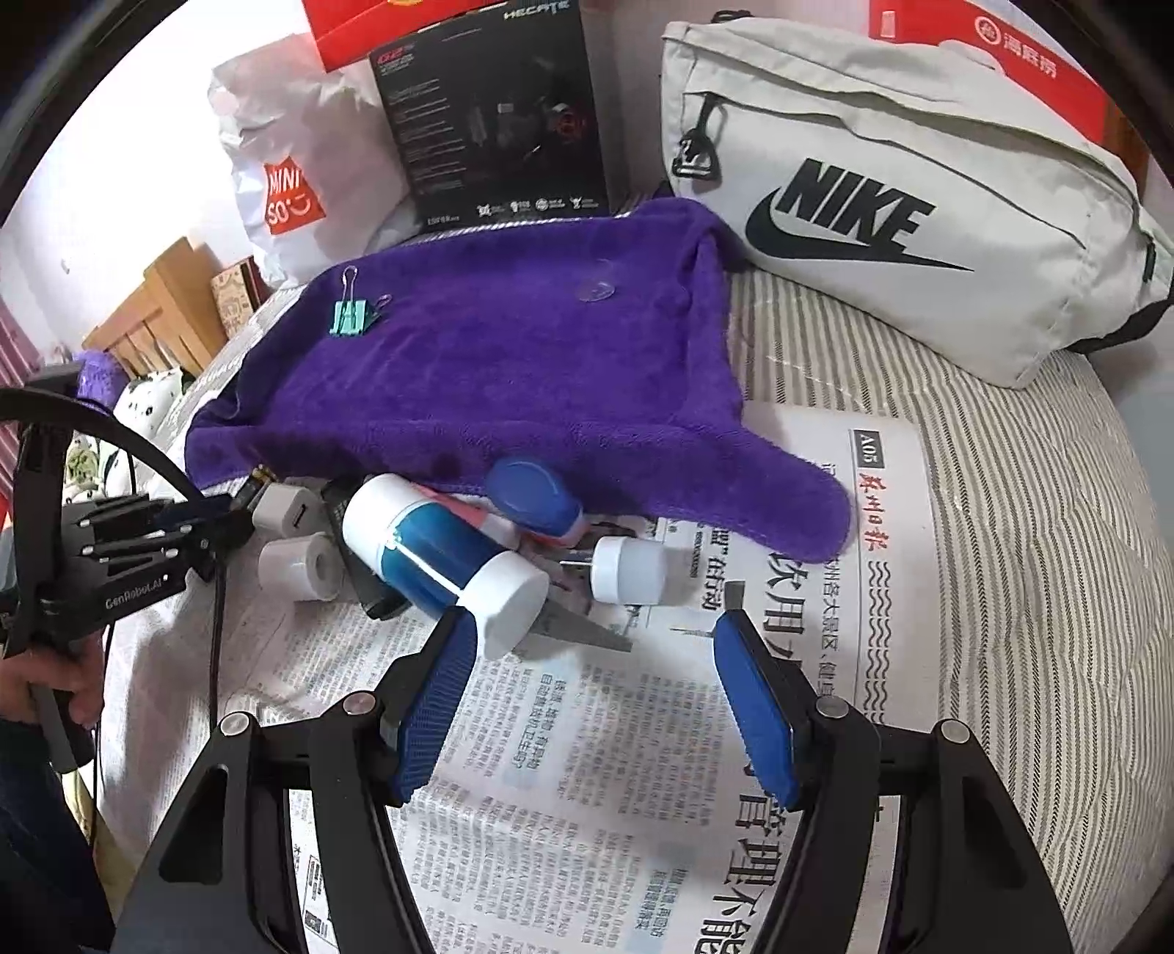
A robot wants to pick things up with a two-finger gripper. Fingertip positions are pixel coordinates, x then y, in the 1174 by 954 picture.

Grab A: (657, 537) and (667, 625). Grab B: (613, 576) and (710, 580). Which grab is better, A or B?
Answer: A

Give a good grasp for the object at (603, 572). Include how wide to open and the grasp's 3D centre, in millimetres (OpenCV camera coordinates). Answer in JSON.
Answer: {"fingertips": [[624, 638], [635, 531]], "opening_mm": 42, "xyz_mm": [12, 29, 156]}

